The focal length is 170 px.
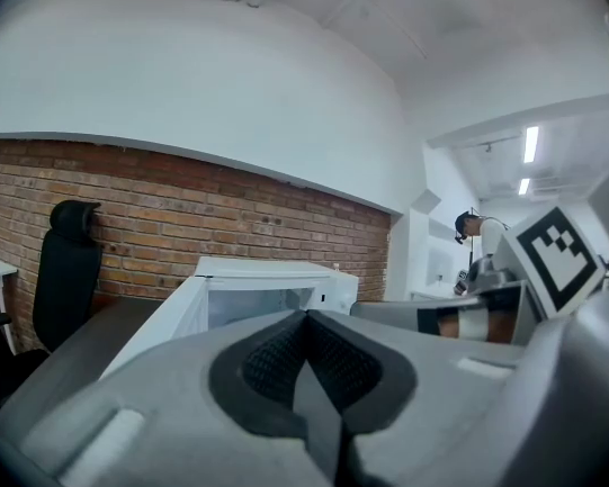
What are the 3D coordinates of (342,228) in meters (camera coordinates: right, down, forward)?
(0.267, -0.101, 1.161)

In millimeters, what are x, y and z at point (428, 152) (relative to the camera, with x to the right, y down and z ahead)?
(1120, -806, 1198)

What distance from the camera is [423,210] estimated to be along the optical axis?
138.2 cm

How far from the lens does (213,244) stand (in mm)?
773

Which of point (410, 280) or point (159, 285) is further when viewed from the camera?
point (410, 280)

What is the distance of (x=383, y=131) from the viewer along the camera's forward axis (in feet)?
3.862

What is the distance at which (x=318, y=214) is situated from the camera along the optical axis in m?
1.056

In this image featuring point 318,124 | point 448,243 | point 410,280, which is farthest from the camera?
point 448,243

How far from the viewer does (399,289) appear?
1.329 meters

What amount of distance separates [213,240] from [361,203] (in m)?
0.980

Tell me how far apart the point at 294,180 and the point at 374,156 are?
690 millimetres

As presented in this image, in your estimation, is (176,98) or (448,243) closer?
(176,98)

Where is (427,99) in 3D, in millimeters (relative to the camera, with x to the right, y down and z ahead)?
(1202, -1383, 1094)

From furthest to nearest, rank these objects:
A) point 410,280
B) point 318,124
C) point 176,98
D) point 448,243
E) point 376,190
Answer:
1. point 448,243
2. point 410,280
3. point 376,190
4. point 318,124
5. point 176,98

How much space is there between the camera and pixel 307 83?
0.817 metres

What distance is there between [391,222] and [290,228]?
0.989 m

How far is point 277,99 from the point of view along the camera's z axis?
0.737 meters

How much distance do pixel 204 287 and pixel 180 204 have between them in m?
0.601

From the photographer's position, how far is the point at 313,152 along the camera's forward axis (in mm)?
862

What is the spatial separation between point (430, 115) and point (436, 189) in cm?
73.1

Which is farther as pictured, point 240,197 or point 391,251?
point 391,251

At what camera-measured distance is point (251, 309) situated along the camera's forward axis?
2.090 ft

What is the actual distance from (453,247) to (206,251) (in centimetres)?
357.7
